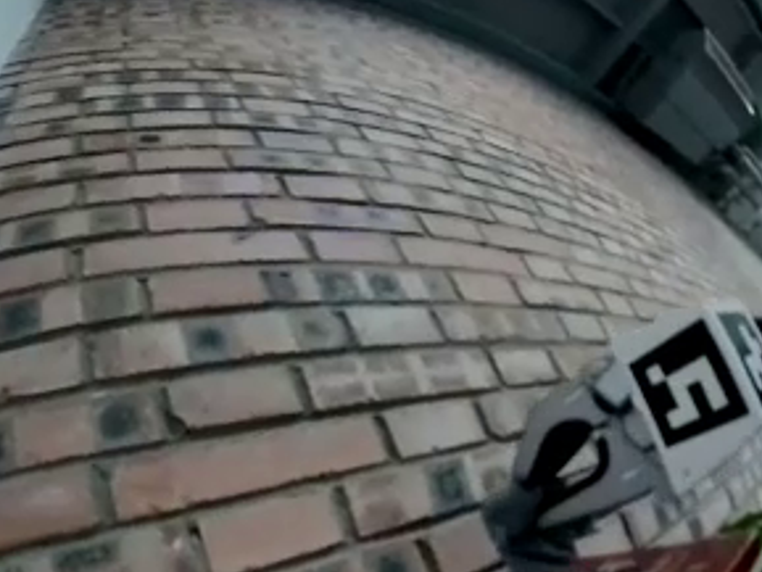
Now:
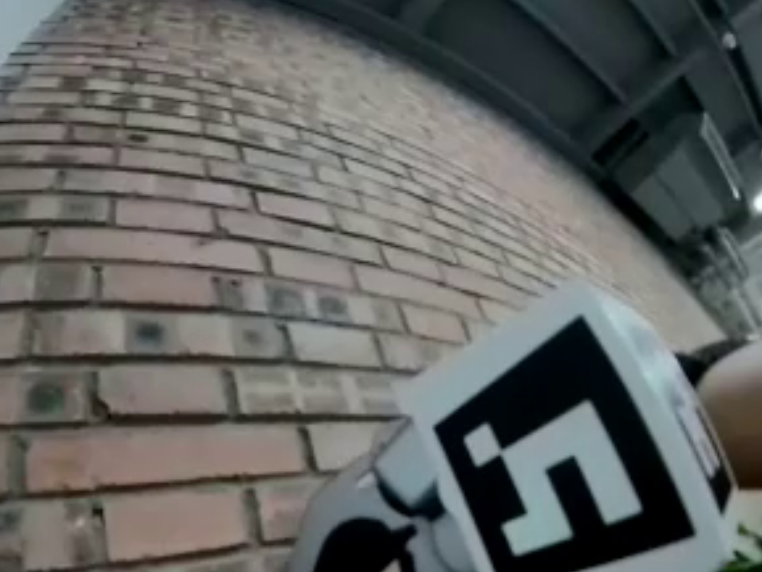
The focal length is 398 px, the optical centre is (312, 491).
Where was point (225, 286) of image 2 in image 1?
[275, 278]
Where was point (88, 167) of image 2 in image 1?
[107, 176]
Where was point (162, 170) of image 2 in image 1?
[183, 167]
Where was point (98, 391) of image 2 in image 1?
[171, 407]
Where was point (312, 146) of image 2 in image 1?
[325, 119]
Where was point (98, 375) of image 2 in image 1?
[168, 391]
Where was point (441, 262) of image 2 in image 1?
[479, 221]
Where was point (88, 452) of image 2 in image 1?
[172, 471]
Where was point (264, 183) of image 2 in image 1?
[289, 165]
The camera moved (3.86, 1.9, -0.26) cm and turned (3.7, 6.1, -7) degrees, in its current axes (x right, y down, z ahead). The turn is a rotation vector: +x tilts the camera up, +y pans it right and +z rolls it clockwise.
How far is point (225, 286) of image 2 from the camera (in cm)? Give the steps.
Match in image 1: (275, 278)
Lens distortion: too large to triangulate
Depth ≈ 38.8 cm
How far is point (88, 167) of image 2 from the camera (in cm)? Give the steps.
Match in image 1: (107, 176)
Lens distortion: too large to triangulate
Depth ≈ 36.3 cm
